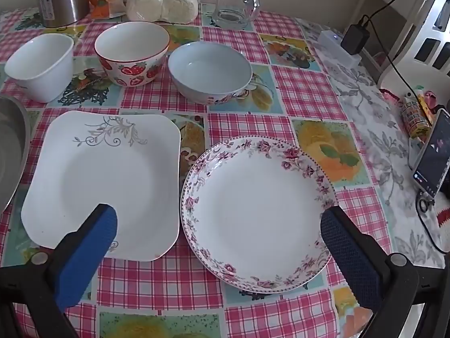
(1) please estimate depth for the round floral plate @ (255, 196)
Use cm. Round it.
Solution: 27
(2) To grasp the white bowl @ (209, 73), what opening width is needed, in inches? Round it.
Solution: 4
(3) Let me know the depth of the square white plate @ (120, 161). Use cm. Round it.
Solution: 27
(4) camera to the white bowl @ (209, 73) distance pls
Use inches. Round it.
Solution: 14
